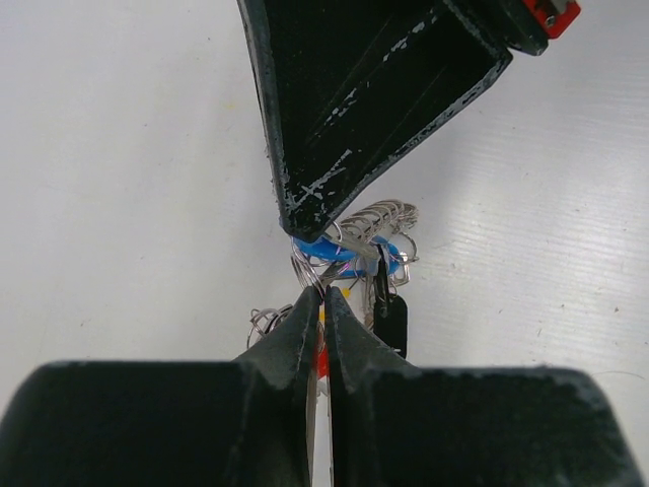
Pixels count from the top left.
Q1. please estimate depth for pixel (431,296)
A: 26.2 centimeters
B: 55.8 centimeters
A1. A: 26.2 centimeters

Q2. How far into the scene is pixel (227,63), counting from the camera?
A: 32.0 centimeters
B: 10.5 centimeters
C: 6.0 centimeters
D: 18.3 centimeters
A2. A: 32.0 centimeters

Q3. Can you tell how far pixel (59,150) is from the camera?
A: 23.1 centimeters
B: 34.9 centimeters
A3. B: 34.9 centimeters

Q4. how far pixel (282,305) from pixel (502,270)
A: 15.0 centimeters
B: 21.8 centimeters
C: 46.0 centimeters
D: 31.6 centimeters
A4. A: 15.0 centimeters

Q5. What depth does the camera see pixel (502,270) at?
A: 25.3 centimeters
B: 204.9 centimeters
C: 50.8 centimeters
D: 102.0 centimeters
A5. A: 25.3 centimeters

Q6. In this picture, how far from the camera is pixel (418,175)?
A: 13.3 centimeters
B: 6.5 centimeters
C: 3.2 centimeters
D: 27.3 centimeters
A6. D: 27.3 centimeters

Q7. Pixel (282,305) is how far from the camera?
A: 13.0 centimeters
B: 5.9 centimeters
C: 28.5 centimeters
A7. C: 28.5 centimeters

